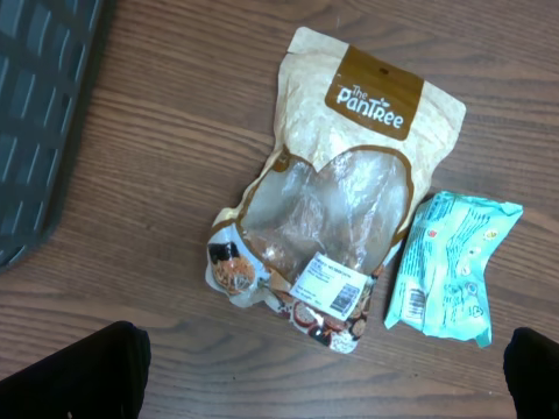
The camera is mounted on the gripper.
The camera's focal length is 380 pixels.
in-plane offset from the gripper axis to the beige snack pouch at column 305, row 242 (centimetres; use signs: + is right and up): -1.3, -6.9
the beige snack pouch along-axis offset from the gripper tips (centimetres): 16.5
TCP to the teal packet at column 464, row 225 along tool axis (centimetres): 18.1
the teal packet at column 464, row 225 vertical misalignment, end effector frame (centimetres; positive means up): -6.3
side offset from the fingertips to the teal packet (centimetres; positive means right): 10.6
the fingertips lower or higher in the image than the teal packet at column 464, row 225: lower
